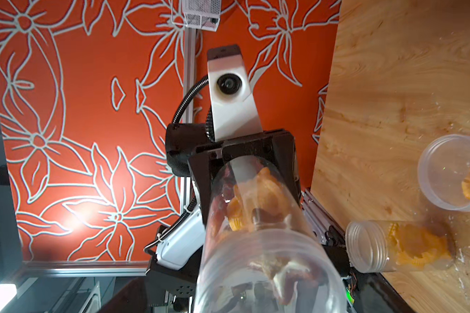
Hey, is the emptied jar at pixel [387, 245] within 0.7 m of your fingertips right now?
yes
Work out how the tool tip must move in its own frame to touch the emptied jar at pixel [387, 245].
right: 0.169 m, down: 0.145 m and forward: 0.164 m
